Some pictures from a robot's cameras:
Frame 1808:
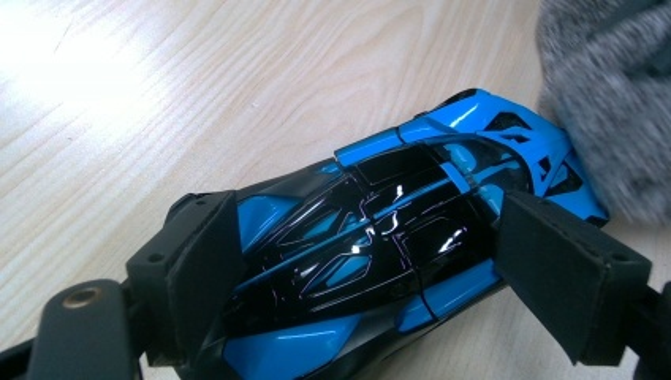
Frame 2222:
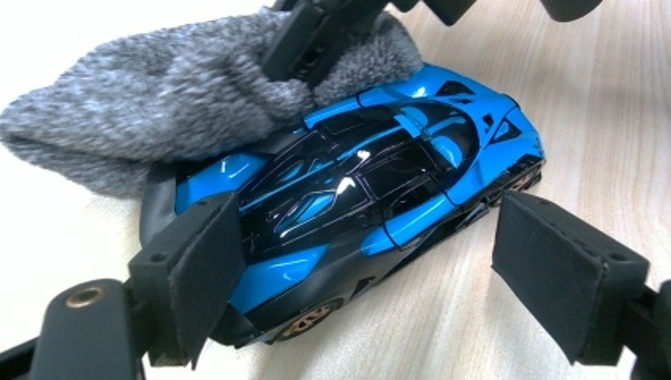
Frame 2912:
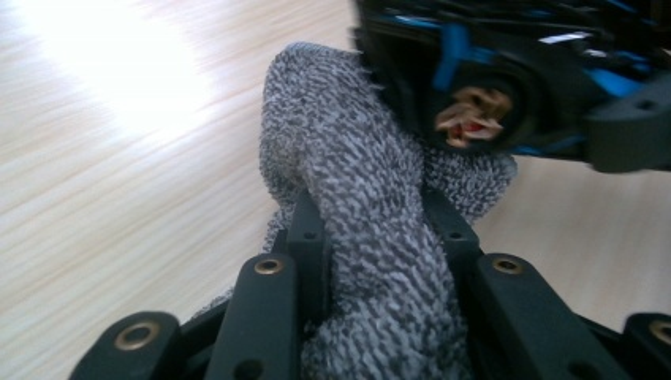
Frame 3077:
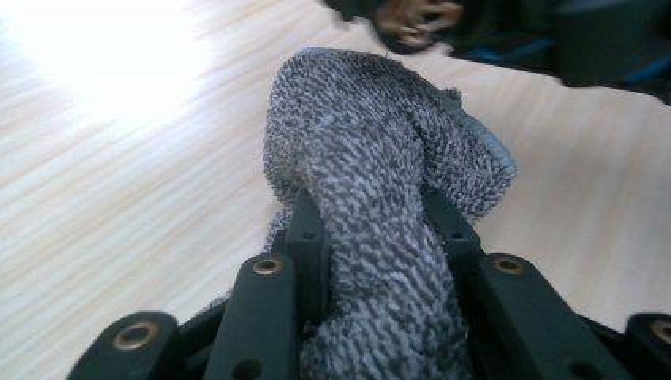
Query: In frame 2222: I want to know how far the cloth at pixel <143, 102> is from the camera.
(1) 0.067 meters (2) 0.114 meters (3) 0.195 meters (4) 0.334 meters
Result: (2) 0.114 meters
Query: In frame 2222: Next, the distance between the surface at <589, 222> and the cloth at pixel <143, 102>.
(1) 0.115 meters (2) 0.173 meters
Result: (2) 0.173 meters
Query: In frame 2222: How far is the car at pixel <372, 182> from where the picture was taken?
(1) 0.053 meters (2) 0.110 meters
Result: (2) 0.110 meters
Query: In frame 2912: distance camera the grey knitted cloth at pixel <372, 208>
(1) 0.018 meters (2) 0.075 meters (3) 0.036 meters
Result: (2) 0.075 meters
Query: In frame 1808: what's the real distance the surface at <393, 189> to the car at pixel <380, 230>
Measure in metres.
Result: 0.016 meters
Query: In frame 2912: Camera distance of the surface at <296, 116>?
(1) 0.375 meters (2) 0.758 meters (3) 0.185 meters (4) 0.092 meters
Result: (4) 0.092 meters
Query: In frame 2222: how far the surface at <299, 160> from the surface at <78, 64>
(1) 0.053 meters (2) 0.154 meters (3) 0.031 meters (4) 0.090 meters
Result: (4) 0.090 meters
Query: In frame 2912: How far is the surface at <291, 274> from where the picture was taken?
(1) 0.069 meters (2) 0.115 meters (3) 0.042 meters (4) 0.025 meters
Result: (1) 0.069 meters
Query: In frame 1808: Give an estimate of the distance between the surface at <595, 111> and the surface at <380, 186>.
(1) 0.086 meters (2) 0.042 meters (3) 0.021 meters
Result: (1) 0.086 meters
